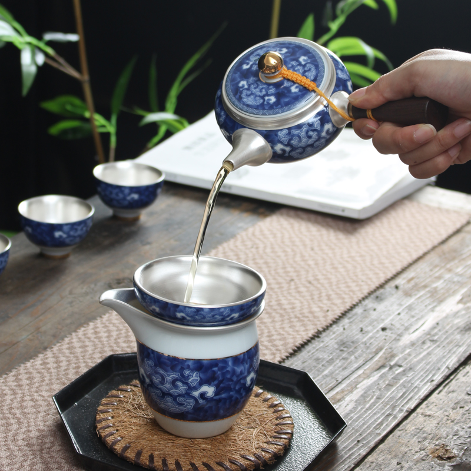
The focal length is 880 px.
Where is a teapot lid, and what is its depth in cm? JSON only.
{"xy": [281, 93], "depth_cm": 56.5}
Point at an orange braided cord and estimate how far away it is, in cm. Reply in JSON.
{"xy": [311, 88], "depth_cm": 56.5}
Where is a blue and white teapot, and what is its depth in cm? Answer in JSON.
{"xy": [292, 104], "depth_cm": 56.5}
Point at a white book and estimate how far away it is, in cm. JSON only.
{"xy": [296, 181], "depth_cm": 93.8}
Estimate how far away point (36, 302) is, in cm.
68.7
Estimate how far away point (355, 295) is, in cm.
71.7
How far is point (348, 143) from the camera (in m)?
1.042
